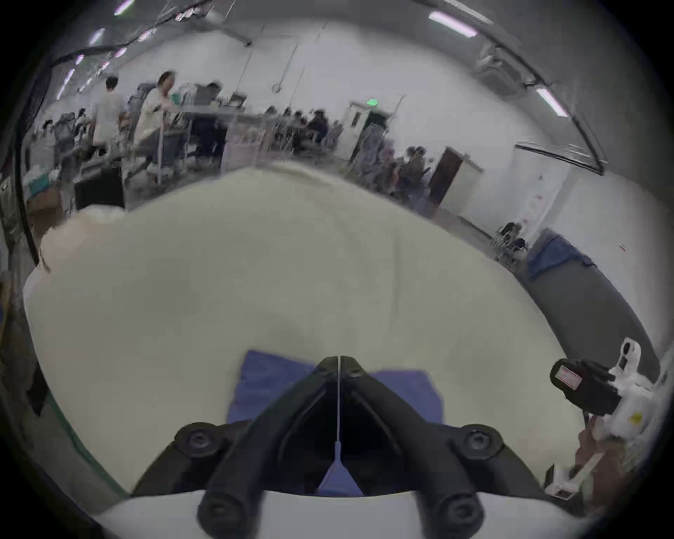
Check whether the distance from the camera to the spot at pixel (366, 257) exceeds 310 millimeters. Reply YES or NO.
YES.
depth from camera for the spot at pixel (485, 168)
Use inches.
206.8 inches.
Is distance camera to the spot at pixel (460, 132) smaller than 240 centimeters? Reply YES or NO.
NO.
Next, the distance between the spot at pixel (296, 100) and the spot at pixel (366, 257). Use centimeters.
767.0 centimeters.
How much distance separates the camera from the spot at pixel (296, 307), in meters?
0.349 meters.
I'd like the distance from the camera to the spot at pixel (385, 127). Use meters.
5.370 meters.
